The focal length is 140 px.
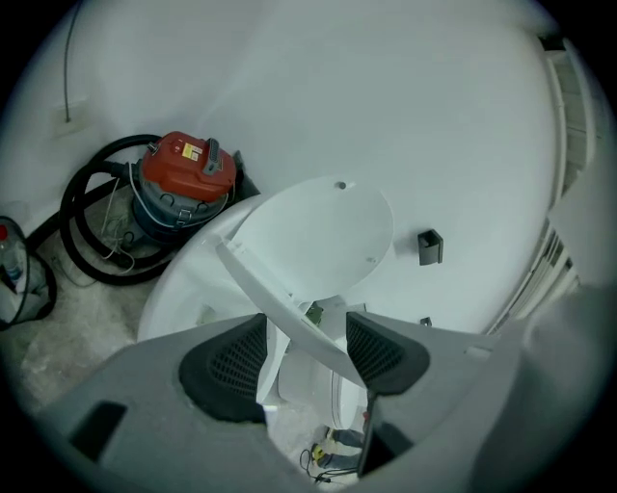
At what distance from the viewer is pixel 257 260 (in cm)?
40.1

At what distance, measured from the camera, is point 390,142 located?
483 millimetres

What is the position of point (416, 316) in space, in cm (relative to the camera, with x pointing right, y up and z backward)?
(108.8, -73.2, -118.2)

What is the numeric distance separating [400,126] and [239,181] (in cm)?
70.5

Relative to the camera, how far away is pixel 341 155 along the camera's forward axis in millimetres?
551

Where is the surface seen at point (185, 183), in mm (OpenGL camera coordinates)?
(-344, 169, -319)

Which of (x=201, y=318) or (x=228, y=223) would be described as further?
(x=201, y=318)

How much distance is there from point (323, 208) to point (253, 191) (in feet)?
1.242

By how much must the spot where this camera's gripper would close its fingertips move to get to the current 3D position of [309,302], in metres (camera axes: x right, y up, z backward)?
(-0.004, -0.162, -0.399)

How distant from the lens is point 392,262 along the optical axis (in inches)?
32.87

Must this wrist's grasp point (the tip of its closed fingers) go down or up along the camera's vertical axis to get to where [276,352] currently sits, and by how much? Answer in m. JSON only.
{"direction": "down", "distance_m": 0.270}

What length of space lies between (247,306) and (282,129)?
0.705m

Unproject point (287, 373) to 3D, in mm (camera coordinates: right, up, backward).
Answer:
(-137, -849, -766)

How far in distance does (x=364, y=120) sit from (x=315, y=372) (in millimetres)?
1297

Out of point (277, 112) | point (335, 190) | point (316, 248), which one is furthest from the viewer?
point (277, 112)

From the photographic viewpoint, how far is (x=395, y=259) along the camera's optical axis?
2.687 ft

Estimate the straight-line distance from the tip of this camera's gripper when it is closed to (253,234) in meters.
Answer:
0.303

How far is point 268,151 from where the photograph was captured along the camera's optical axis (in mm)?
575

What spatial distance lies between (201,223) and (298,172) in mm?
450

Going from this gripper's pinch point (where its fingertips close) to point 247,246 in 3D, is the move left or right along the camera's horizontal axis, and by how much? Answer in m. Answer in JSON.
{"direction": "left", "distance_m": 0.174}

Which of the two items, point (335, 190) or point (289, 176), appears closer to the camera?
point (335, 190)

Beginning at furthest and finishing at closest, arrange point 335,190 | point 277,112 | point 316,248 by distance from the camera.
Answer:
point 277,112
point 316,248
point 335,190

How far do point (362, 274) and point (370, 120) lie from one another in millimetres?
593

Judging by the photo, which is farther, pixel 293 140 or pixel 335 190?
pixel 293 140

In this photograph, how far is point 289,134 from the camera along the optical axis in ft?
1.721

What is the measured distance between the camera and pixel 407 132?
0.442 meters

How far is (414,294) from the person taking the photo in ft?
3.244
